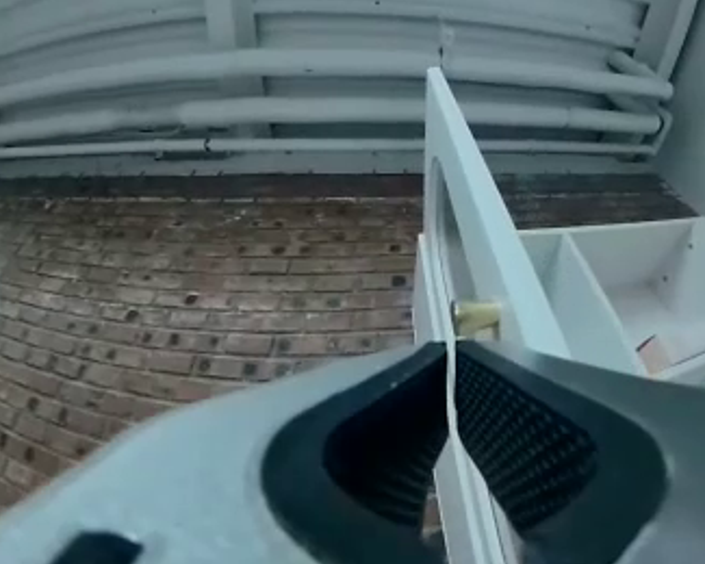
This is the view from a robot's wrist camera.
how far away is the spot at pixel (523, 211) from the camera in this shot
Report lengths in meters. 1.005 meters.
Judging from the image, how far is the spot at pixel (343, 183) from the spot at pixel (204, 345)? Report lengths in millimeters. 704 millimeters
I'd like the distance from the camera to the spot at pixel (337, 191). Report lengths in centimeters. I'd say 114.0 centimeters.
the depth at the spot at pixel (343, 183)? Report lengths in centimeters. About 117.4 centimeters.
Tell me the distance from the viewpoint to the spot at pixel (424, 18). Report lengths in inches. That's 38.5 inches.
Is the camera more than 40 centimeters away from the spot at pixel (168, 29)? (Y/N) Y
